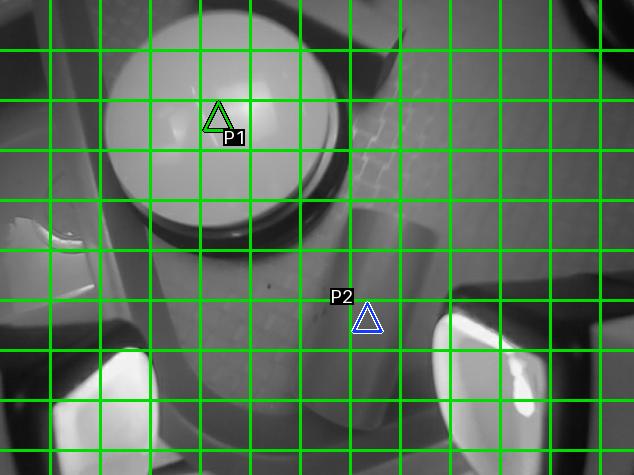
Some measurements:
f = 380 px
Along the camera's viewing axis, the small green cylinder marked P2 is 11 centimeters out.
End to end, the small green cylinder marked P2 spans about 6 centimeters.
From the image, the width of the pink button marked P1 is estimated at 7 centimeters.
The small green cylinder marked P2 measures 3 centimeters across.
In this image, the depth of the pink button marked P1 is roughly 11 centimeters.
